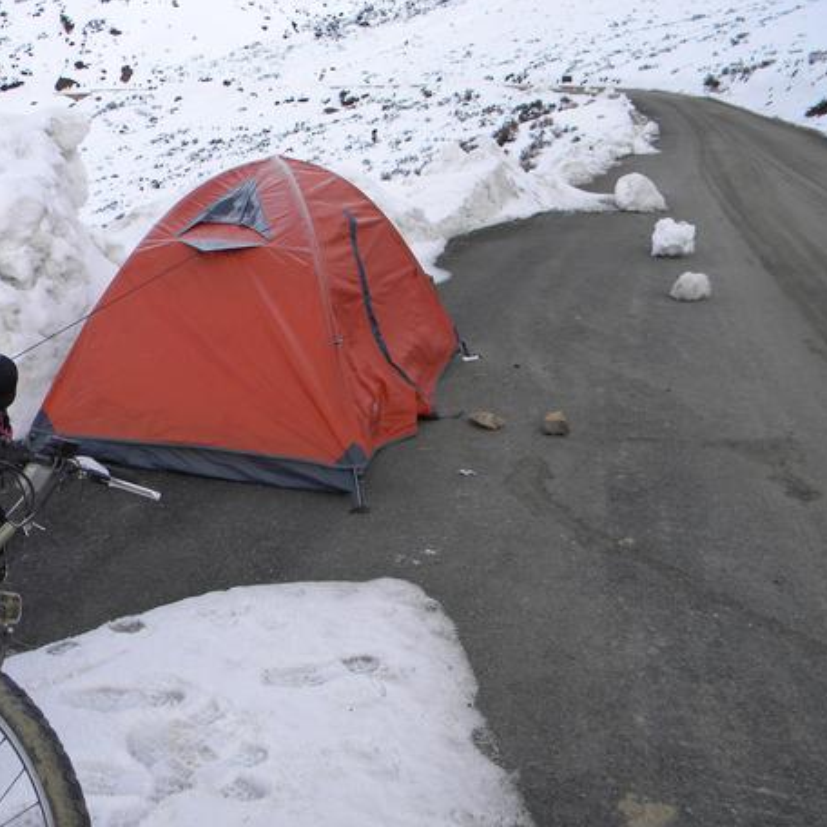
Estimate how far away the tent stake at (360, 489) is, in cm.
496.1
